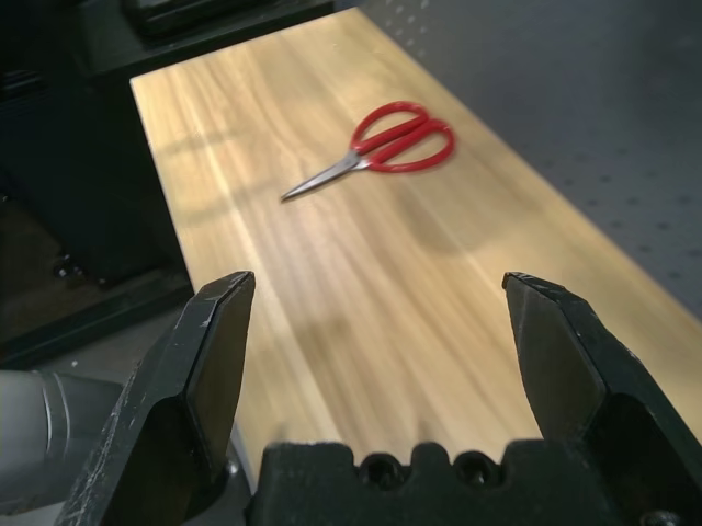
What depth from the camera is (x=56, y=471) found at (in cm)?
31.7

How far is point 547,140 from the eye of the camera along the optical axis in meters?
0.32

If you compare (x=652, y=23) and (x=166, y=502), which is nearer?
(x=166, y=502)

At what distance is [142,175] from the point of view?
33.53 inches

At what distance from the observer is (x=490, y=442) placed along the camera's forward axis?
0.773ft

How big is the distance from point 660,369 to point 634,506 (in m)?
0.22

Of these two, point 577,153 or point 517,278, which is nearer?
point 517,278

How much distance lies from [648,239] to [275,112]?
0.34 metres

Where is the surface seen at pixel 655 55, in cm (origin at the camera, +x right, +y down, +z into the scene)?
(16.6, -11.0, 23.0)

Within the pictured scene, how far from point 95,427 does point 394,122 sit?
0.37 m

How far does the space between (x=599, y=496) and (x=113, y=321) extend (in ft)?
3.35

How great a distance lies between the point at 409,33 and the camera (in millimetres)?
443

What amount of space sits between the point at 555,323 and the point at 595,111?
0.24 meters

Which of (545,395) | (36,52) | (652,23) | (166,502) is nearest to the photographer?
(166,502)

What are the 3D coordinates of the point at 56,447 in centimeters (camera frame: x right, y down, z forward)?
(-21.1, 13.7, 31.0)

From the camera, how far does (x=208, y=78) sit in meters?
0.48

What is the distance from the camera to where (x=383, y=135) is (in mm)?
392

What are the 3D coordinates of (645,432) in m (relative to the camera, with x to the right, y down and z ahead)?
(0.051, 0.029, 0.073)

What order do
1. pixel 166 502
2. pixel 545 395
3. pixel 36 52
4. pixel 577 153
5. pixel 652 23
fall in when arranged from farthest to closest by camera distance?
pixel 36 52 > pixel 577 153 > pixel 652 23 > pixel 545 395 > pixel 166 502

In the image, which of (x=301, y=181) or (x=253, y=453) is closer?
(x=253, y=453)

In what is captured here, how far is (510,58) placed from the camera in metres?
0.33

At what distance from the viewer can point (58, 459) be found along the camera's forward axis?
314 millimetres

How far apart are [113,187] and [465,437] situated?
2.741 feet
